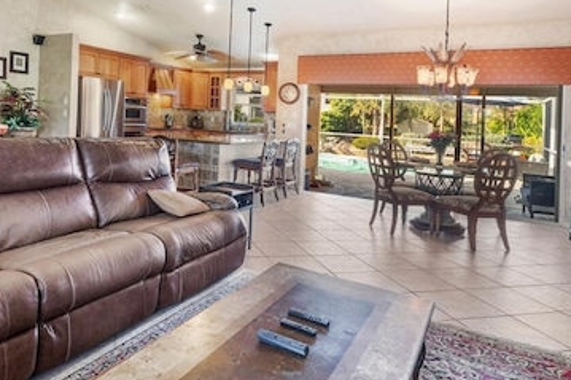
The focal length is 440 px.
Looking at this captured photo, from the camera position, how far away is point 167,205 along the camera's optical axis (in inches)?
119

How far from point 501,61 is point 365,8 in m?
1.89

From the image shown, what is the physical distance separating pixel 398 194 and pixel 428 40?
106 inches

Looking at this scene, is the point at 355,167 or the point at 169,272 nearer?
the point at 169,272

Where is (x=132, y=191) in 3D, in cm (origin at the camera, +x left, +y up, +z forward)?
(111, -1, 305)

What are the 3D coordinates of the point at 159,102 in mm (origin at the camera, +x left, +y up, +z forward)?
(2767, 1922, 9128)

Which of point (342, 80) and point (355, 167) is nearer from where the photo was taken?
point (342, 80)

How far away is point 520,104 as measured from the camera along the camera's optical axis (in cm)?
760

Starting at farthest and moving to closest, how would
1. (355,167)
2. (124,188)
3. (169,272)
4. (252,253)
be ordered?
1. (355,167)
2. (252,253)
3. (124,188)
4. (169,272)

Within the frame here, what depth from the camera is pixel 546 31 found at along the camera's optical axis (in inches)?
228

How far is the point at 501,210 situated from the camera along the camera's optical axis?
453cm

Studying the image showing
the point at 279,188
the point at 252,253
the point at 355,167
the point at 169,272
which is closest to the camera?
the point at 169,272

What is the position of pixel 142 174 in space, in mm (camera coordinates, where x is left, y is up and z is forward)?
(1096, 125, 3207)

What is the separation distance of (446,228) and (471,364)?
2.93 meters

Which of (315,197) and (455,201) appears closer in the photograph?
(455,201)

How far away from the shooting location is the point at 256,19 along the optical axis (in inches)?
260

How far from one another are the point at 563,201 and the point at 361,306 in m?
5.09

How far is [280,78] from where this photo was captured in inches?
292

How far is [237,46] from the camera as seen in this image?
26.7 ft

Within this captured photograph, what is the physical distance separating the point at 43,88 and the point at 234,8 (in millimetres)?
3282

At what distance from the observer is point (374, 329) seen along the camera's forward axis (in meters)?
1.76

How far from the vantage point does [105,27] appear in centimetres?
729

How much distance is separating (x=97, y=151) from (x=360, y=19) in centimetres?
461
